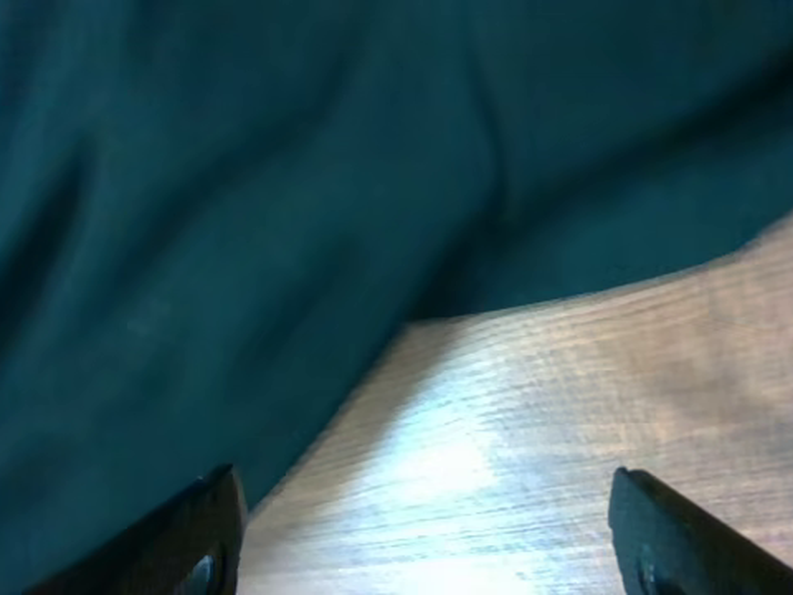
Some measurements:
[request] To point the jaws dead-on at the T-shirt at (331,166), how much should they move horizontally and vertically in the gripper's own frame?
(A) left: 3.8 cm, down: 3.5 cm
(B) left: 3.8 cm, up: 3.5 cm
(C) right: 3.8 cm, up: 3.5 cm
(D) right: 3.8 cm, down: 3.5 cm
[reply] (B)
[request] In gripper-forward terms, how far away is the T-shirt at (331,166) from the tips?
(A) 4.8 cm
(B) 7.3 cm
(C) 3.1 cm
(D) 11.3 cm
[reply] (D)
